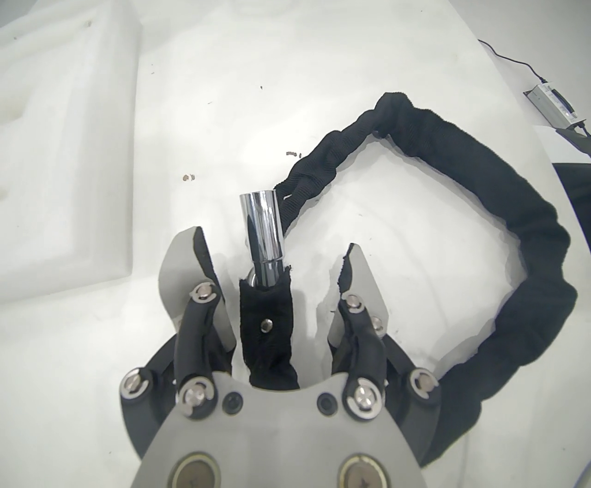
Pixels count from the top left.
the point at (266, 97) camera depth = 186 mm
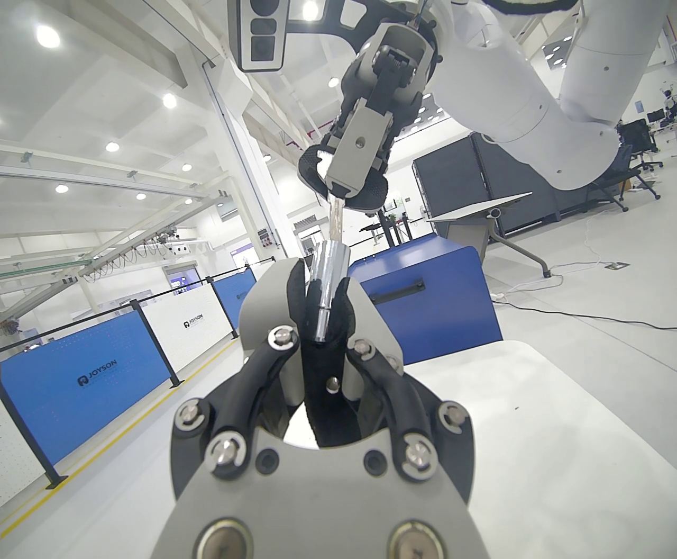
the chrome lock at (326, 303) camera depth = 116 mm
